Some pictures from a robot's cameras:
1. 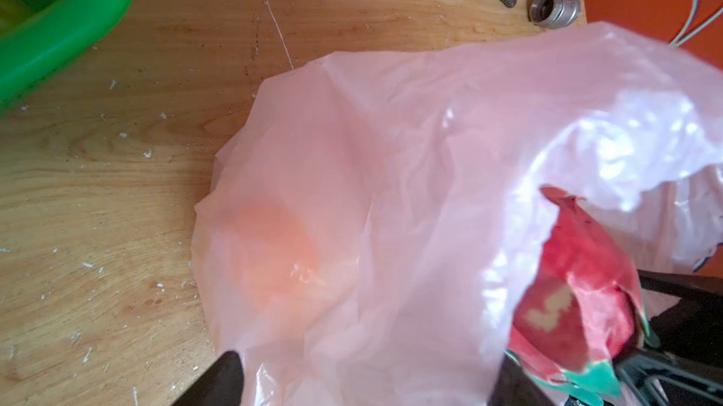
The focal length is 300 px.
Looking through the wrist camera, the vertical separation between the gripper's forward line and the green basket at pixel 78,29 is 8.9 centimeters up.
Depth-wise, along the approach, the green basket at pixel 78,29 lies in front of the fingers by 7.5 centimeters.
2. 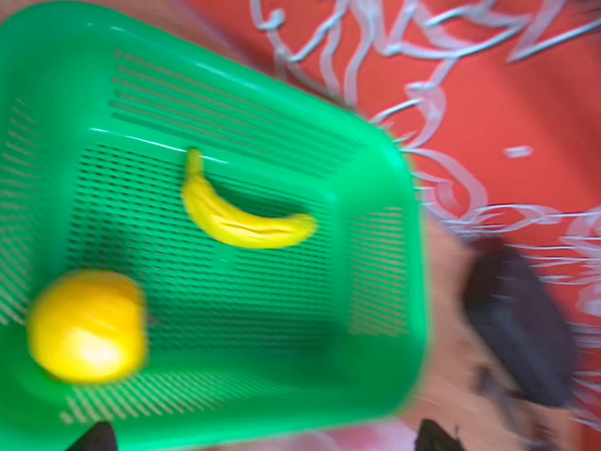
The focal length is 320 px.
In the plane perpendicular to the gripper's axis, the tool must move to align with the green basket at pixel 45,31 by 13.3 centimeters left and 11.4 centimeters up.
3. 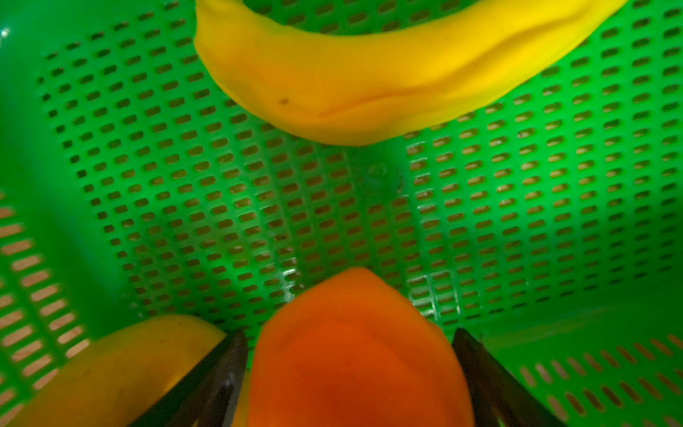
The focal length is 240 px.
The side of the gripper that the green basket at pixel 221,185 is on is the left.
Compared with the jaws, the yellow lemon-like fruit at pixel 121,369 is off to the left.
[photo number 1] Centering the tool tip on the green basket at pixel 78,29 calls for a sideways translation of 11.2 centimeters left.
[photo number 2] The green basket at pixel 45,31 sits 20.1 centimeters from the camera.
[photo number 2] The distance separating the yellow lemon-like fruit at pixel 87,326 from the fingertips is 15.2 centimeters.
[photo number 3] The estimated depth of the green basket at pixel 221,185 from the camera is 11.6 centimeters.
